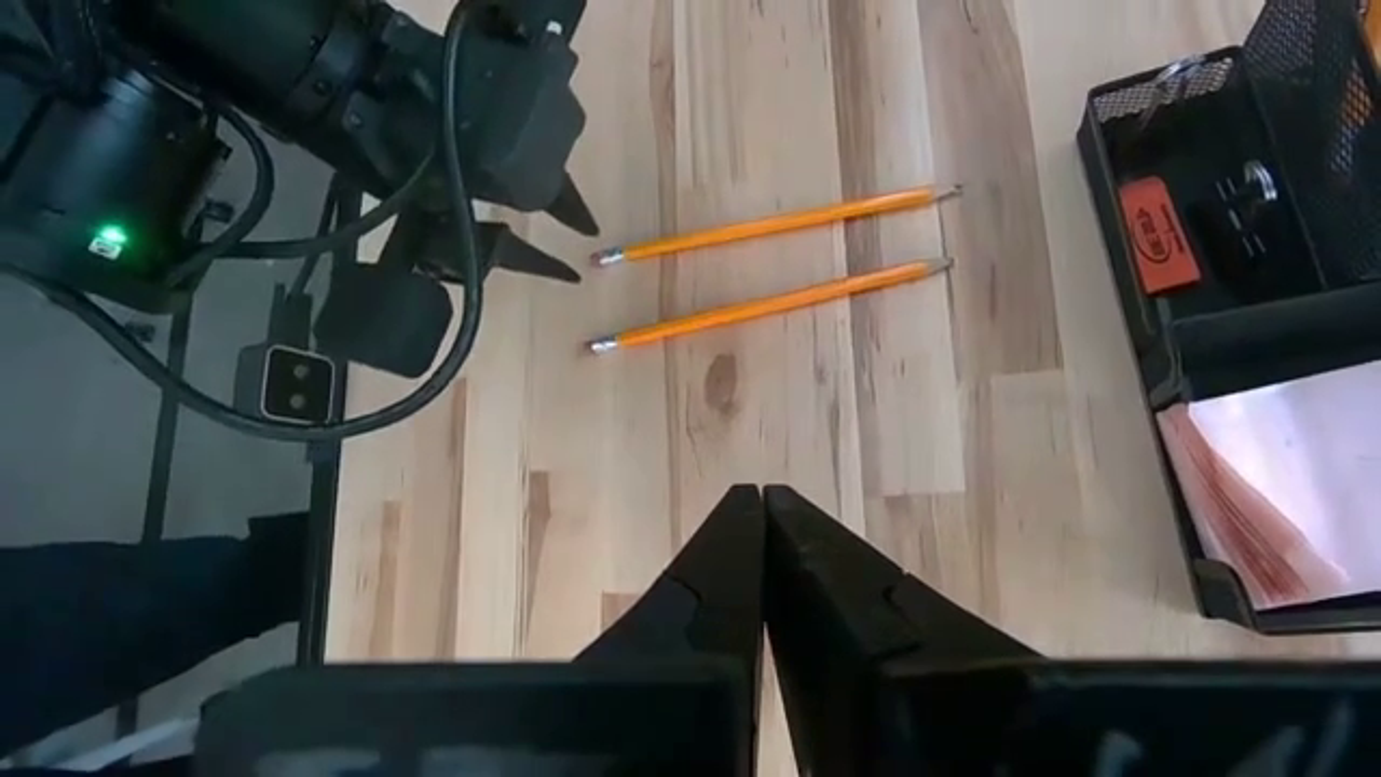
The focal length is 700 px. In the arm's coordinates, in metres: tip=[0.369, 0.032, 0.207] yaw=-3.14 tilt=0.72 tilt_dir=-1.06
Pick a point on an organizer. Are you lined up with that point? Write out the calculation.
Organizer: at (1209, 216)
Where the gripper would land, going straight down: (923, 550)
Gap right in the picture ≈ 0.120 m
Gap up in the picture ≈ 0.126 m
Picture right, in the arm's axes = (cos(yaw), sin(yaw)) = (cos(-3.14), sin(-3.14)) = (-1.000, -0.002)
Picture up, in the arm's axes = (-sin(yaw), cos(yaw)) = (0.002, -1.000)
Move = gap right · picture right + gap up · picture up = 0.120 · (-1.000, -0.002) + 0.126 · (0.002, -1.000) = (-0.120, -0.126) m
Target = tip + move = (0.369, 0.032) + (-0.120, -0.126) = (0.249, -0.094) m
Distance to move = √((-0.120)² + (-0.126)²) = 0.174 m
Lined up (within 0.02 m)? 0.174 ≥ 0.02, so no
